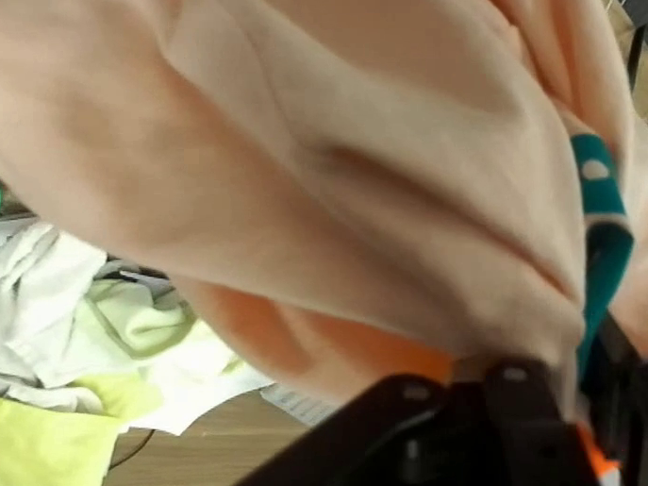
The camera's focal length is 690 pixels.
The camera is separated from the point at x=313, y=283 by 14.7 cm.
The estimated depth of the point at x=454, y=117 from the camera is 14.1 cm.
From the viewpoint of this photo, the point at x=204, y=209 is 15.3 cm away.
In camera coordinates, the point at x=619, y=137 has a depth of 16.0 cm.
Measured from the camera, the point at x=174, y=361 is 74.1 cm away.
The point at x=418, y=360 lies at roughly 15.2 cm from the camera.
The distance between the lens and the point at x=11, y=340 is 69.9 cm.
The straight-line distance between the point at x=619, y=137 and the point at x=11, y=340 is 65.8 cm.
